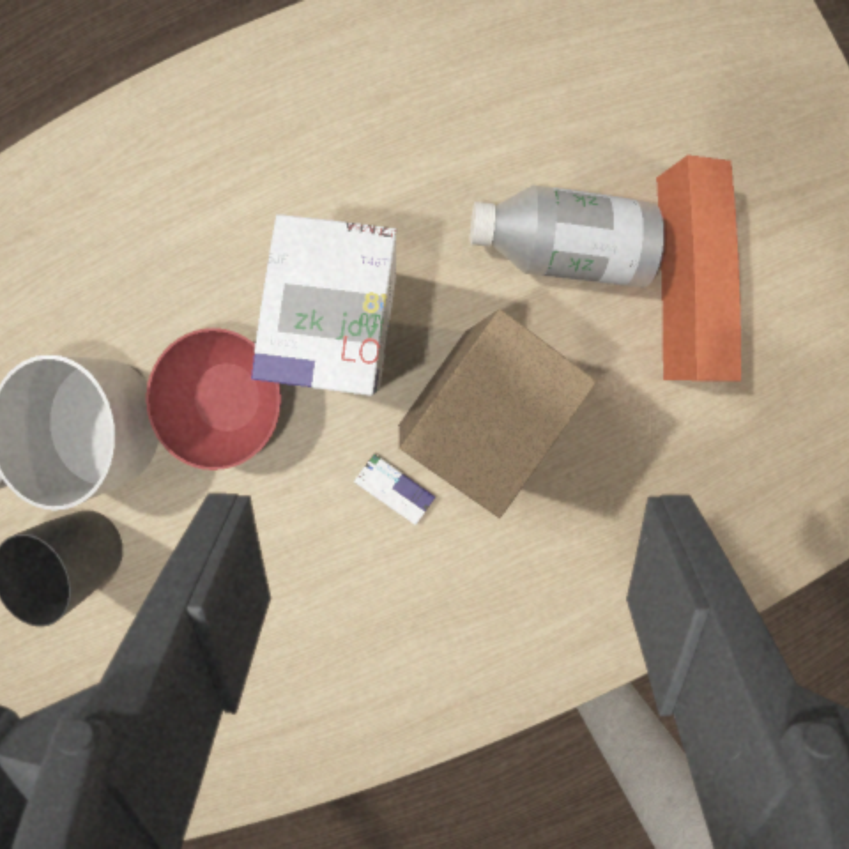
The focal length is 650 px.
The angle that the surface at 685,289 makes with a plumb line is 0°.
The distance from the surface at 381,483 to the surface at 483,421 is 7 inches.
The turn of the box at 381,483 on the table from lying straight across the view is 36°.
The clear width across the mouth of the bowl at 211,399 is 4 inches.
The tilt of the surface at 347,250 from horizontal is 0°.
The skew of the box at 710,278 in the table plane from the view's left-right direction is 89°.
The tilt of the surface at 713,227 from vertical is 90°.
